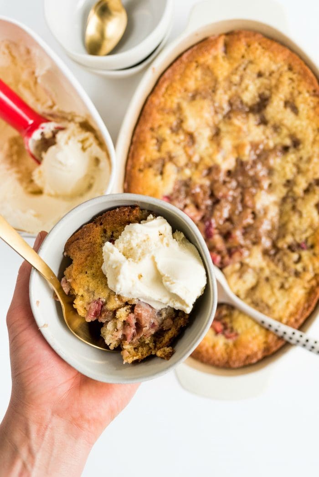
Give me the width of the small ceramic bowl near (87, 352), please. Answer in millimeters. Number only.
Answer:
120
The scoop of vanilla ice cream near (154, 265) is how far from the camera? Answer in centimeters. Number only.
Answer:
39.7
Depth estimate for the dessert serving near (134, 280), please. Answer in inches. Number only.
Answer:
15.3
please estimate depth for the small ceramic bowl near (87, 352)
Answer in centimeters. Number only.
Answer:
42.0
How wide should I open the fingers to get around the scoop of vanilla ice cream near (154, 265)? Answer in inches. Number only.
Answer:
2.7
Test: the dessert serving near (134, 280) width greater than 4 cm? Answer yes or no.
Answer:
yes
